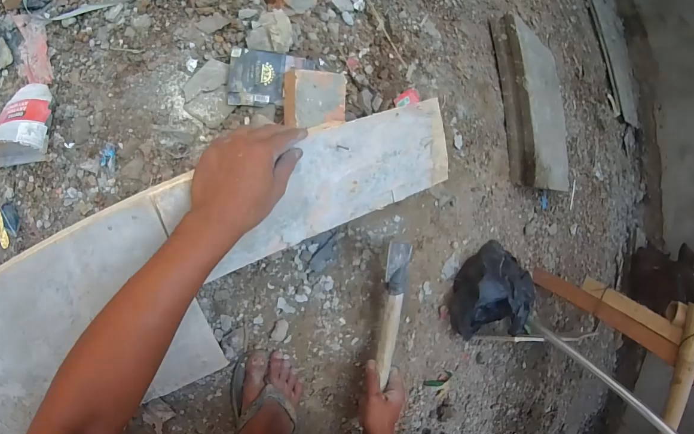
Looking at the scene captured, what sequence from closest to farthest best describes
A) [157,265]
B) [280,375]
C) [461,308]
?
[157,265] → [280,375] → [461,308]

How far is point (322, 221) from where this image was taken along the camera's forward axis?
0.463 meters

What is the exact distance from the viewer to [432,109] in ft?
1.670

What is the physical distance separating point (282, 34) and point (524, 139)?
0.571 meters

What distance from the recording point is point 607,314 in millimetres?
677

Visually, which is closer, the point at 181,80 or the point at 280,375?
the point at 181,80

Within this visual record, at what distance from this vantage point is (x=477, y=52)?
75.9cm

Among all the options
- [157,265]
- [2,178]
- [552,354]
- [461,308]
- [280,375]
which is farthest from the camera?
[552,354]

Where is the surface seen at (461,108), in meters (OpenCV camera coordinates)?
(0.238, -0.222, 0.706)

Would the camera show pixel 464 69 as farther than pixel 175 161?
Yes

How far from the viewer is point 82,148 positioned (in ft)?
1.268

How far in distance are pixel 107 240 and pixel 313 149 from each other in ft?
0.844

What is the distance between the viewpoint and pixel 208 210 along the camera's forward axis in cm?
33.9

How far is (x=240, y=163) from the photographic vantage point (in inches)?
13.60

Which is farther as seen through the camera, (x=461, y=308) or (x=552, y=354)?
(x=552, y=354)

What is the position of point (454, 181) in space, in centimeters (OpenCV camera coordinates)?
(20.7, -7.0, 68.4)

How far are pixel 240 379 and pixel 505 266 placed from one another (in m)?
0.513

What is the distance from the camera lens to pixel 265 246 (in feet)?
1.410

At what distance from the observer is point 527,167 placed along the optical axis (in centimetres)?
76.4

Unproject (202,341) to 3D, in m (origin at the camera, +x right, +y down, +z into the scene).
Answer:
(-0.176, 0.153, 0.409)

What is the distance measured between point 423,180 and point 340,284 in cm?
20.6

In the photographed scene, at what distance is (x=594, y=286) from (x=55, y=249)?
98.2 centimetres

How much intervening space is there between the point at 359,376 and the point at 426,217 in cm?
29.9
